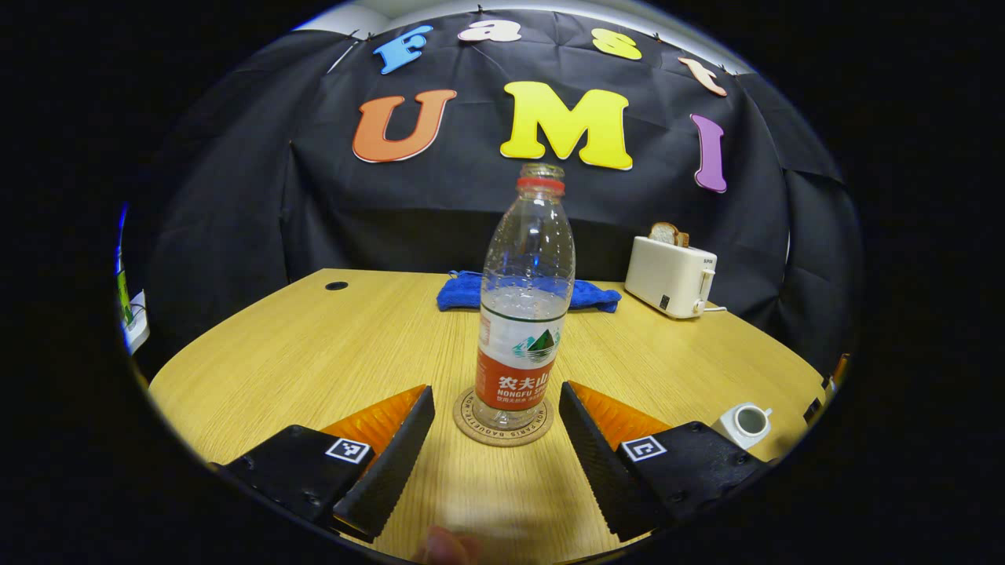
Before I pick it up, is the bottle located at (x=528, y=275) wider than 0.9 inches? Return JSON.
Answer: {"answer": true}
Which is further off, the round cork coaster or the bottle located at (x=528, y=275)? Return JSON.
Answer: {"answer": "round cork coaster"}
